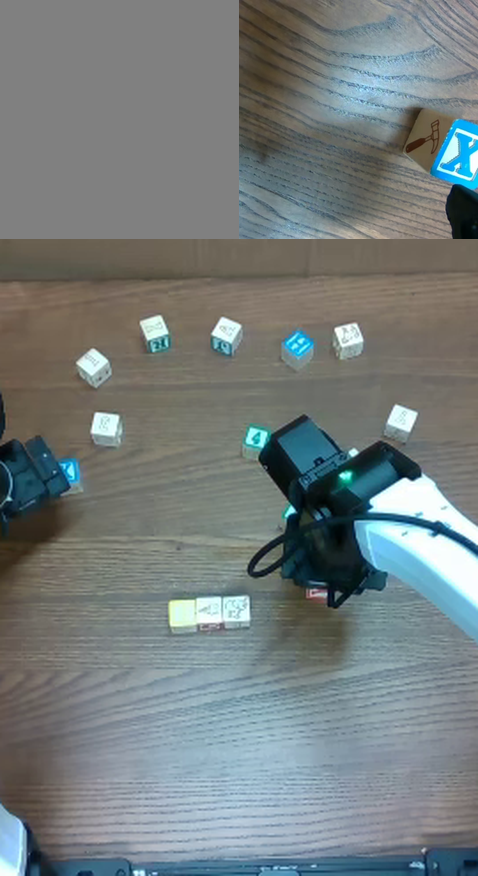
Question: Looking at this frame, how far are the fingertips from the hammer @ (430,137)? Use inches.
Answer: 2.4 in.

